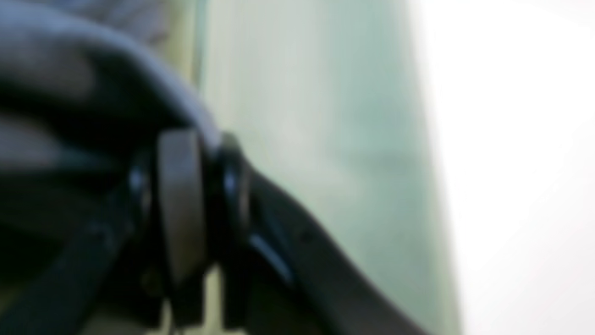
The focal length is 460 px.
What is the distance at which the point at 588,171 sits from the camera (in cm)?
40.0

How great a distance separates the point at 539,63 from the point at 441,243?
197 mm

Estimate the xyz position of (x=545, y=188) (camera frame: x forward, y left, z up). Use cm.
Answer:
(37.3, -17.3, -1.6)

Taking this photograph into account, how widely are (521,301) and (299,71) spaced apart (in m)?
0.206

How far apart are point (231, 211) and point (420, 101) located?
27.4 centimetres

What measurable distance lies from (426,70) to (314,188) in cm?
13.3

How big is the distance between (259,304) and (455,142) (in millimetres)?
285

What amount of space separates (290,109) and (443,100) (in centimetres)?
11.9

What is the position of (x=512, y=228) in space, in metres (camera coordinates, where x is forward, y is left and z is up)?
(0.345, -0.141, -0.043)

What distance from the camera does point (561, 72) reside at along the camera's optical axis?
1.405ft

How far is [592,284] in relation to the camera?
359mm

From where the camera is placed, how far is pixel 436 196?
1.054 ft

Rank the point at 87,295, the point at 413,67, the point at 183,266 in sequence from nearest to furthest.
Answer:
the point at 87,295 < the point at 183,266 < the point at 413,67

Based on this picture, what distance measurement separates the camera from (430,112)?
0.345 metres

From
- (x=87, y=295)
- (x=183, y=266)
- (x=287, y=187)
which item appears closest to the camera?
(x=87, y=295)

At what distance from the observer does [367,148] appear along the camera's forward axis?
31.3cm

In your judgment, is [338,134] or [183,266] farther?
[338,134]

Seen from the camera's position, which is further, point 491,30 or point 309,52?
point 491,30

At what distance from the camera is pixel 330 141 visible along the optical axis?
0.995 ft

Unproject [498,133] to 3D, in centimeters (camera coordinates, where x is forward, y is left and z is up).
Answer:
(37.0, -14.0, 2.3)

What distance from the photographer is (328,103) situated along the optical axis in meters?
0.313

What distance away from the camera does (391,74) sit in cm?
34.4
